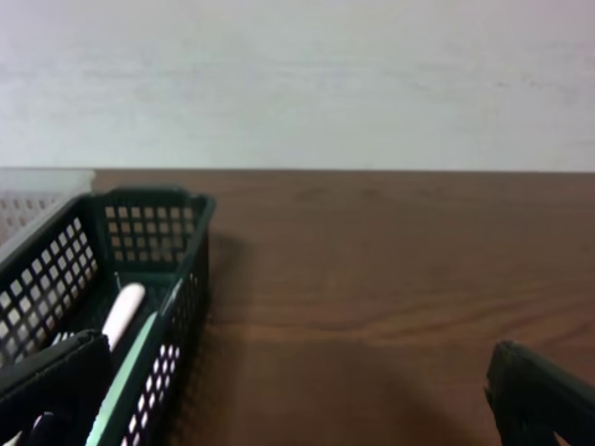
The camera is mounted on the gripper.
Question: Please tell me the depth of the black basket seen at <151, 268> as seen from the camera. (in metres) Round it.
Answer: around 0.39 metres

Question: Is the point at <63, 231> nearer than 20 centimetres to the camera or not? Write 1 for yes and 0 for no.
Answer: 0

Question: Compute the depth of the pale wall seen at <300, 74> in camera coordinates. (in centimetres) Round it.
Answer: around 53 centimetres

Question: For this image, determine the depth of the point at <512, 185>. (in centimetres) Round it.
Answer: around 57 centimetres

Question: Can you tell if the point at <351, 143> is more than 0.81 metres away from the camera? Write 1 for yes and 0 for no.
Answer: 0

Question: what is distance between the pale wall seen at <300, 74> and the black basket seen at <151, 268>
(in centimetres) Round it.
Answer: around 32 centimetres

